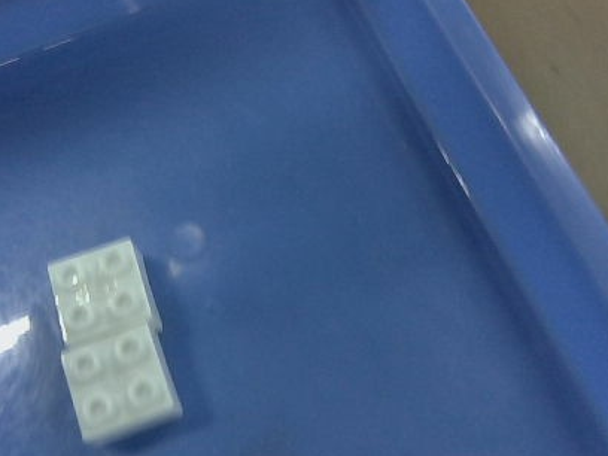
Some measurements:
Is it the spot at pixel column 133, row 125 or the spot at pixel column 471, row 397 that's farther from the camera? Reply in plain English.
From the camera's viewpoint, the farther of the spot at pixel column 133, row 125 and the spot at pixel column 471, row 397 is the spot at pixel column 133, row 125.
Which is the closer of the two, the spot at pixel column 537, row 312 or the spot at pixel column 207, row 81? Reply in plain English.
Comparing how far the spot at pixel column 537, row 312 and the spot at pixel column 207, row 81 are from the camera, the nearer is the spot at pixel column 537, row 312.
What's the camera depth reading for the spot at pixel column 420, row 343? Reply in plain English.
The scene depth at the spot at pixel column 420, row 343 is 255 mm.
So how far is the spot at pixel column 148, row 295 from the spot at pixel column 420, row 343? Reply in plain English.
The distance from the spot at pixel column 148, row 295 to the spot at pixel column 420, row 343 is 100 mm.
Quick one: depth of the spot at pixel column 115, row 91? Reply in plain English.
In this image, the depth of the spot at pixel column 115, row 91 is roughly 296 mm.
What's the camera depth reading for the spot at pixel column 148, row 295? Reply in plain English.
In this image, the depth of the spot at pixel column 148, row 295 is roughly 243 mm.
Report the point-to-point distance between the spot at pixel column 207, row 81 and the spot at pixel column 115, row 91. Reply in plain English.
Measured in 3D, the distance from the spot at pixel column 207, row 81 to the spot at pixel column 115, row 91 is 40 mm.
